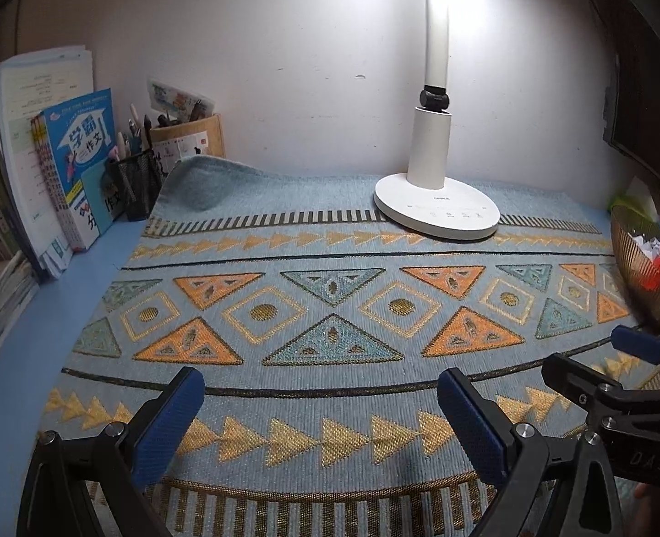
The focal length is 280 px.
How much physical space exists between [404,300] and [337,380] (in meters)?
0.082

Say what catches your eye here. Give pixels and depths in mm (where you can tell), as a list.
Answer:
- woven light-blue mat (321, 395): 144 mm
- gold ribbed bowl (642, 275)
- tan pen box (188, 137): 270 mm
- white desk lamp (436, 207): 287 mm
- pale wall (299, 74): 303 mm
- black mesh pen holder (136, 184)

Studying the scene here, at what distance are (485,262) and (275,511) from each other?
25.5 centimetres

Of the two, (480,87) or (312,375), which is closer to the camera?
(312,375)

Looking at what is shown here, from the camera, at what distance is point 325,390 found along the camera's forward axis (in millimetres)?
147

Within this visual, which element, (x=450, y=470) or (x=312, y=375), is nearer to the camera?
(x=450, y=470)

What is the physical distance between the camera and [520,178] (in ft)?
1.269

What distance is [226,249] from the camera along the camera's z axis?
257mm

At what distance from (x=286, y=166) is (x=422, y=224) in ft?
0.706

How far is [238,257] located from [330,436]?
0.573ft

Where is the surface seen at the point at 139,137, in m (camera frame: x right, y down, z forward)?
(-0.236, -0.171, 0.268)

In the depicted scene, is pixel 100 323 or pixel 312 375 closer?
pixel 312 375

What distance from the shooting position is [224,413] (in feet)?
0.435

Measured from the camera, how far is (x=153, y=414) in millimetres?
66

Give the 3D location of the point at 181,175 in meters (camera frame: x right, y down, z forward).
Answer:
(-0.172, -0.112, 0.285)

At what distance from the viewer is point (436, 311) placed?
0.632ft

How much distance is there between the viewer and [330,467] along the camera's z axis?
0.112 meters

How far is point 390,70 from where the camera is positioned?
30.1cm
